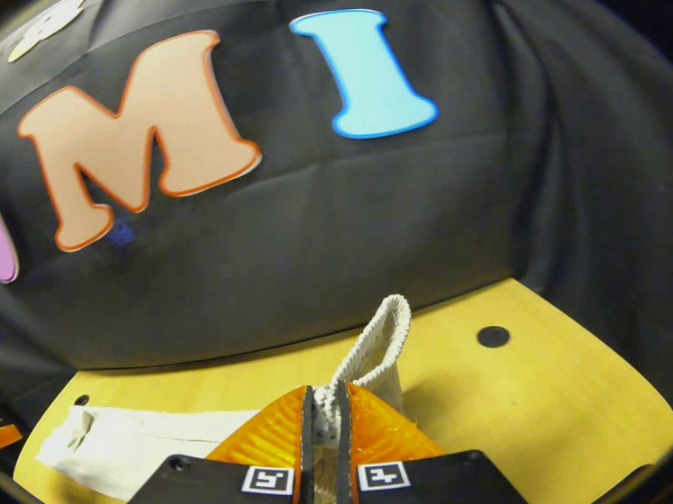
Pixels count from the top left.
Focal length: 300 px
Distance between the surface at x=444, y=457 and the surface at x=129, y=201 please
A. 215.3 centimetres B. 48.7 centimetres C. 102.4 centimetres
B
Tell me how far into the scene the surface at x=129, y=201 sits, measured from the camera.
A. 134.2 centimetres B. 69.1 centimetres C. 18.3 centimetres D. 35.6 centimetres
D
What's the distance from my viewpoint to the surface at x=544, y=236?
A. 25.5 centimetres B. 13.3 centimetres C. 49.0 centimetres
C
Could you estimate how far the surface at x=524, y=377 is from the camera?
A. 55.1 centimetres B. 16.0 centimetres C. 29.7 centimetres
C
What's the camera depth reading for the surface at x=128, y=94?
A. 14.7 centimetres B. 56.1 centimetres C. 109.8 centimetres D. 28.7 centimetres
D
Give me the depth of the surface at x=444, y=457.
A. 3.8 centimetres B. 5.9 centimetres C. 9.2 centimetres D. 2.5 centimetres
B
